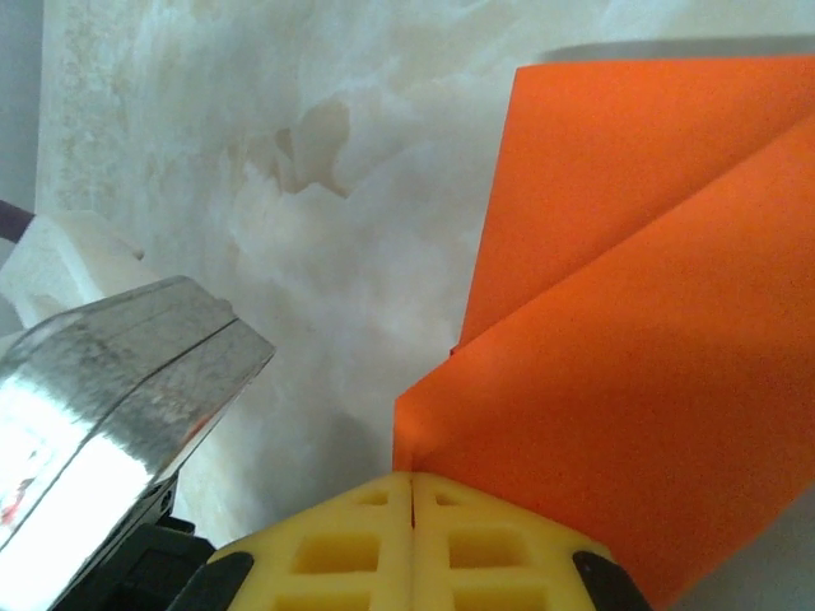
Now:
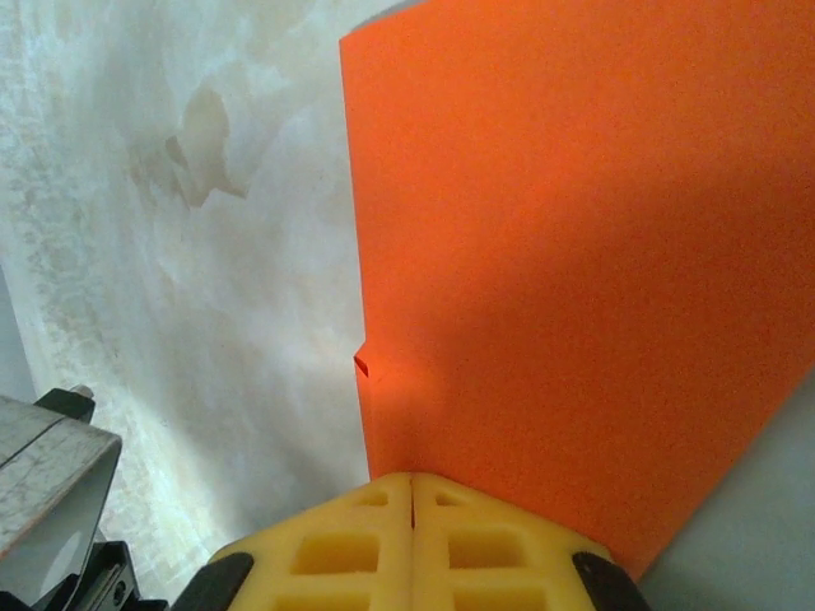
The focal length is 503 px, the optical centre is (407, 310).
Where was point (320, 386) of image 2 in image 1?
[368, 371]
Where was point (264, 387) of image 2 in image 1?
[308, 362]
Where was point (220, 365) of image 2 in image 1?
[266, 335]
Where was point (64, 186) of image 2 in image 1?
[144, 139]
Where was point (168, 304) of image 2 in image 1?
[227, 270]
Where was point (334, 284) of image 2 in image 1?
[411, 288]
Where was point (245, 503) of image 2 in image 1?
[248, 465]
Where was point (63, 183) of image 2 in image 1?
[144, 137]
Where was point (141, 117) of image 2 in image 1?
[258, 104]
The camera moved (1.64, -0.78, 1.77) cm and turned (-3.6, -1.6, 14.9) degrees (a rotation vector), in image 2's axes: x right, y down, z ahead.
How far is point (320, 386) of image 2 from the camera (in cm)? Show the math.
In image 1: (368, 371)
Lens distortion: small
Without the rotation = (368, 371) rotated by (3.6, 1.6, -14.9) degrees = (395, 346)
Disparity in x = 395 - 320 = 75 px
Pixels from centre = 395 - 407 = -12 px
Depth = (focal length * move right - pixels from centre * move ahead) / disparity = (503 * 1.64 - (-12) * 1.77) / 75 = (824.92 - (-21.24)) / 75 = 846.16 / 75 = 11.3 cm
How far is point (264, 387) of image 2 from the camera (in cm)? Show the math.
In image 1: (308, 362)
Lens distortion: small
Without the rotation = (308, 362) rotated by (3.6, 1.6, -14.9) degrees = (335, 352)
Disparity in x = 335 - 264 = 71 px
Pixels from centre = 335 - 407 = -72 px
Depth = (focal length * move right - pixels from centre * move ahead) / disparity = (503 * 1.64 - (-72) * 1.77) / 71 = (824.92 - (-127.44)) / 71 = 952.36 / 71 = 13.4 cm
